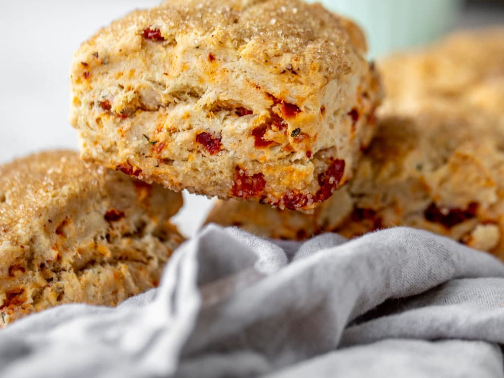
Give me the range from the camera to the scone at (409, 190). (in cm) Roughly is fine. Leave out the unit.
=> 28
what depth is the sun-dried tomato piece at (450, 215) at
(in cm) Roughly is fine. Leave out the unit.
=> 28
